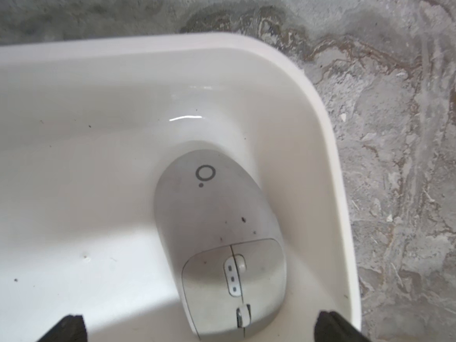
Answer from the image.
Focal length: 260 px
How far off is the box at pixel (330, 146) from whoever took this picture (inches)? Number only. 4
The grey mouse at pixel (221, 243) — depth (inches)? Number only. 5
